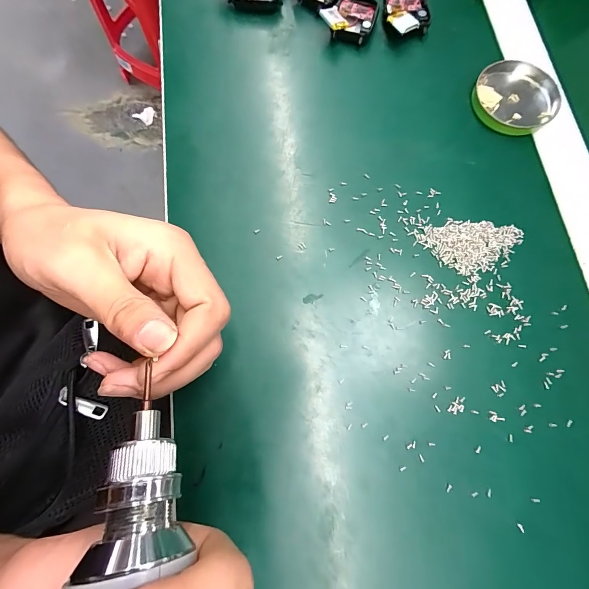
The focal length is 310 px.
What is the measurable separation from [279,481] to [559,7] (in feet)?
4.759

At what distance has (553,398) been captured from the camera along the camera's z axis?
0.203m

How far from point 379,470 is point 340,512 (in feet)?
0.112

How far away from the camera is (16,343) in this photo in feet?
0.869

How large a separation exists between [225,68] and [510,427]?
0.351 metres

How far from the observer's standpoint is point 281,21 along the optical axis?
0.280m

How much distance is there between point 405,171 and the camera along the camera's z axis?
0.243m

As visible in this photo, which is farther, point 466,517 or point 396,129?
point 396,129

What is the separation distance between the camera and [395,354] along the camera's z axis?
21.0 cm

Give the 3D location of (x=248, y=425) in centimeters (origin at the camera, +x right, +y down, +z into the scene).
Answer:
(-3.0, 8.4, 20.0)

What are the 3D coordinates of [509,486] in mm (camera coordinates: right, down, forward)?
(132, 118, 191)

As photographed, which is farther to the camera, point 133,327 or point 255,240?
point 255,240

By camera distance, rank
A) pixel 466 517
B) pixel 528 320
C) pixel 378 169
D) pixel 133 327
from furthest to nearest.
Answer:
pixel 378 169 → pixel 528 320 → pixel 466 517 → pixel 133 327

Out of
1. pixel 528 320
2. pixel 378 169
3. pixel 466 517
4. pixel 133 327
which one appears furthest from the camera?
pixel 378 169

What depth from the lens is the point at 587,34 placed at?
0.983 metres

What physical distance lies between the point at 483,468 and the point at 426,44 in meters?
0.337

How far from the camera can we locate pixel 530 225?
0.234 m

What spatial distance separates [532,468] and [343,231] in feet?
0.642

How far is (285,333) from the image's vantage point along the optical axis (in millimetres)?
214

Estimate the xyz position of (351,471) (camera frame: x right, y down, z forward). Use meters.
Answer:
(0.035, 0.110, 0.193)

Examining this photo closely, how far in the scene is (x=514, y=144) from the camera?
0.831ft

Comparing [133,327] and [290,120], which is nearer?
[133,327]

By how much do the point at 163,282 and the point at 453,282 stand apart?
7.49 inches
